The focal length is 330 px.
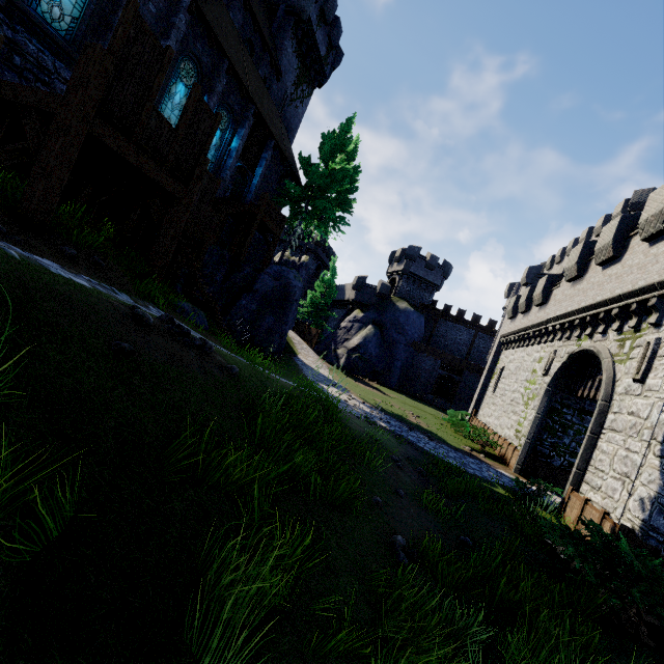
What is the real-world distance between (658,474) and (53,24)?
2204 cm

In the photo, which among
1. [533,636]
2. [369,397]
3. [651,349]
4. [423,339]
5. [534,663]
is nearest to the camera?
[534,663]

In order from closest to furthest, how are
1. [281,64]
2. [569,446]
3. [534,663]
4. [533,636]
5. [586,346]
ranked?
1. [534,663]
2. [533,636]
3. [586,346]
4. [569,446]
5. [281,64]

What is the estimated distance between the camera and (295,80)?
27.8m

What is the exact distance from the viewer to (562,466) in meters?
16.1

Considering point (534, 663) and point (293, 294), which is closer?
point (534, 663)

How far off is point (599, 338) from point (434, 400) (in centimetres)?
2271

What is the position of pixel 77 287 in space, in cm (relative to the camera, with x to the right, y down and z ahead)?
(-289, -50, 376)

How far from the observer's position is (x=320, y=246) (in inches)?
2112

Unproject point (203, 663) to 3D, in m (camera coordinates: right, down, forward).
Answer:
(-0.80, 2.06, 2.07)

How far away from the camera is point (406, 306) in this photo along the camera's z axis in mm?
40000

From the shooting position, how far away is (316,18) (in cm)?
2648

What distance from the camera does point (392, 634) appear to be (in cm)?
319

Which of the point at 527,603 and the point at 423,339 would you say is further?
the point at 423,339

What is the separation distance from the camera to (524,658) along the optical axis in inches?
167

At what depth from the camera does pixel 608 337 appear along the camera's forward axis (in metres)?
13.2

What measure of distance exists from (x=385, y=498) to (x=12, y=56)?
50.6 feet

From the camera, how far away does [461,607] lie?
184 inches

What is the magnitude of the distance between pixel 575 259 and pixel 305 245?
64.9 ft

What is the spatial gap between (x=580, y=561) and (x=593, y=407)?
40.5 feet

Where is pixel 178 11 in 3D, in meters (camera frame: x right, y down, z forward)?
(-6.29, -13.17, 13.66)

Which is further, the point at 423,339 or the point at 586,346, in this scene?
the point at 423,339

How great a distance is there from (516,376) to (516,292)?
21350 millimetres
